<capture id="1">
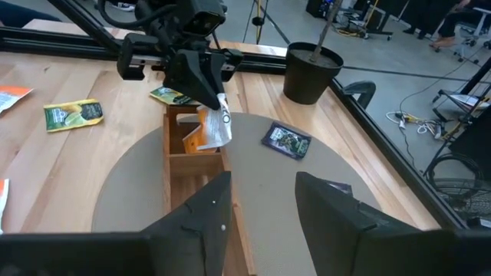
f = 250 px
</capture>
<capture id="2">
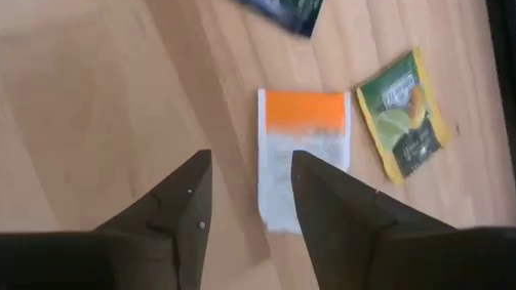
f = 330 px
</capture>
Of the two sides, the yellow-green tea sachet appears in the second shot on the right.
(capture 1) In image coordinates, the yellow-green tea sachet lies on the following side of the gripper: left.
